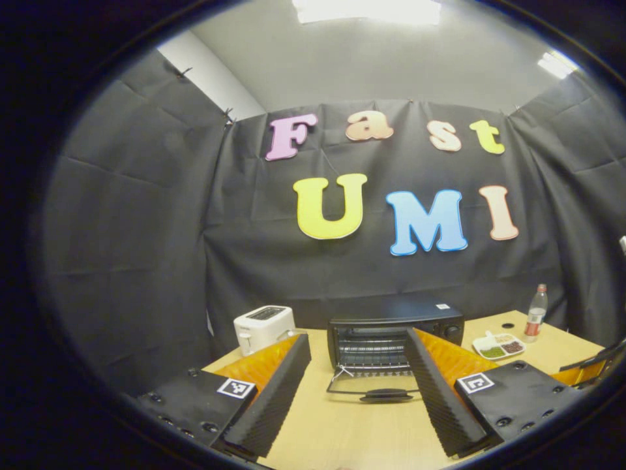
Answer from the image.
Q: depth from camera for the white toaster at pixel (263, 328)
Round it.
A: 0.56 metres.
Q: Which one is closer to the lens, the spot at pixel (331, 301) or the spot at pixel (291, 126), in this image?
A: The spot at pixel (331, 301).
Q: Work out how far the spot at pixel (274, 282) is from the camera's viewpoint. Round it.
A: 0.95 metres.
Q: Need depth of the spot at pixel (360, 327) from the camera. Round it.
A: 0.46 metres.
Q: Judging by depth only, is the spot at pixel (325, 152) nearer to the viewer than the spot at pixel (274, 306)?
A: No.
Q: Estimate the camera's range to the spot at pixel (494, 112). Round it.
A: 0.81 metres.
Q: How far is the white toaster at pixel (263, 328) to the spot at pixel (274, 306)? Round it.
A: 0.23 metres.
